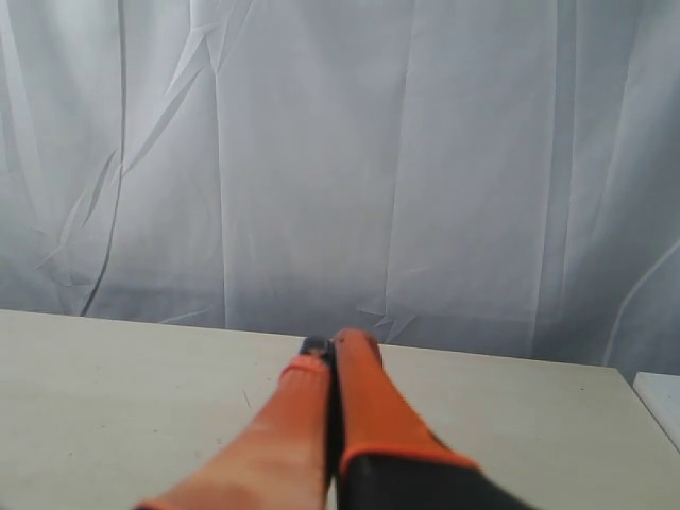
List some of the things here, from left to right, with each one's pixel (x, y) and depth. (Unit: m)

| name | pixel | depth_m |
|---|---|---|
| white flat panel | [97, 413] | 0.575 |
| white plastic curtain | [498, 176] | 0.717 |

